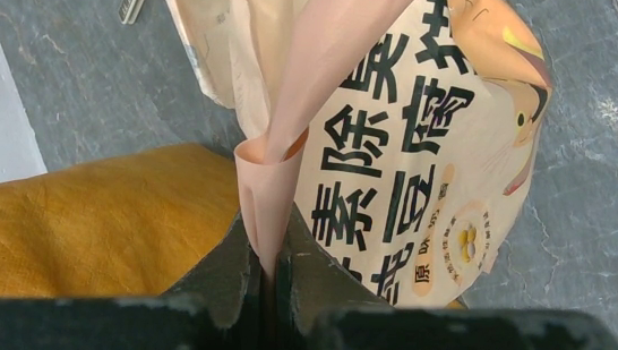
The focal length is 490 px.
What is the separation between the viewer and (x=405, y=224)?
0.201 metres

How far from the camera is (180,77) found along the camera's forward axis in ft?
1.468

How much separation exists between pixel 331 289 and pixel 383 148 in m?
0.107

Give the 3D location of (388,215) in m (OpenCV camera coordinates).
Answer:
(0.031, 0.016, 0.194)

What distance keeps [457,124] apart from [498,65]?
0.052 meters

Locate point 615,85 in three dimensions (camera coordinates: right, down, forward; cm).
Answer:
(17.1, -5.0, 28.1)

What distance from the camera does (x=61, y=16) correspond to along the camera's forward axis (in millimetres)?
505

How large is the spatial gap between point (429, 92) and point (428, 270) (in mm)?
81

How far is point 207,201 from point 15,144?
0.470 meters

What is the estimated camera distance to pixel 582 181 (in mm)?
308

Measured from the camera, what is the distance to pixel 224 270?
90 millimetres

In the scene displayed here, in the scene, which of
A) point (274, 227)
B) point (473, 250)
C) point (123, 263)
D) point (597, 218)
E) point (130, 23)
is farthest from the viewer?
point (130, 23)

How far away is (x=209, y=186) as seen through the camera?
0.988 ft

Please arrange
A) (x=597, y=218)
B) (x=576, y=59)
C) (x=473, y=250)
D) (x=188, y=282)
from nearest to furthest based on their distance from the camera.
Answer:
(x=188, y=282) < (x=473, y=250) < (x=576, y=59) < (x=597, y=218)

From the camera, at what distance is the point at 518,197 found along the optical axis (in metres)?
0.246

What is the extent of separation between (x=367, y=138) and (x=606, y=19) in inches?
7.18

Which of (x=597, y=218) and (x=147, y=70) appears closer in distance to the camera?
(x=597, y=218)

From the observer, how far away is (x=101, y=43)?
48.7 cm

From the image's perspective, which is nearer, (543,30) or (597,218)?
(543,30)

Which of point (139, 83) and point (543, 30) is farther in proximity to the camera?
point (139, 83)

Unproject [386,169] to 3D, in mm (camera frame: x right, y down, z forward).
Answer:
(29, -2, 187)

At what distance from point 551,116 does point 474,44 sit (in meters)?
0.107

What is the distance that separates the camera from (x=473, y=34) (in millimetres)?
229
